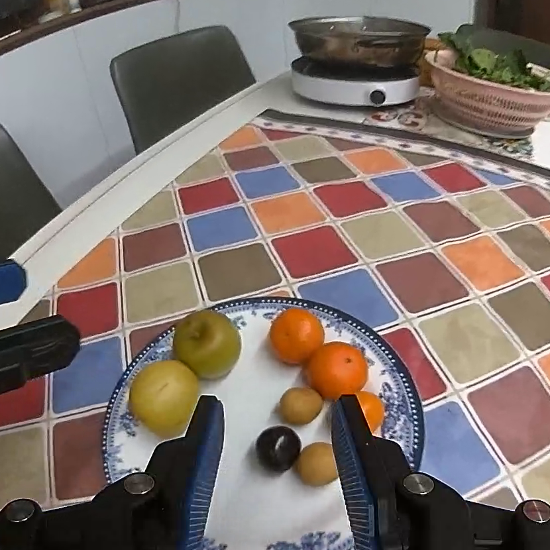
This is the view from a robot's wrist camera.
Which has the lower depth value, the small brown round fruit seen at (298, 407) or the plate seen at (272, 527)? plate
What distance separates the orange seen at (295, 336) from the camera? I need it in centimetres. 28.3
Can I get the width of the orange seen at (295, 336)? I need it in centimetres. 3.8
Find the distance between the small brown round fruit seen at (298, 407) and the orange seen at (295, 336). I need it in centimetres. 5.2
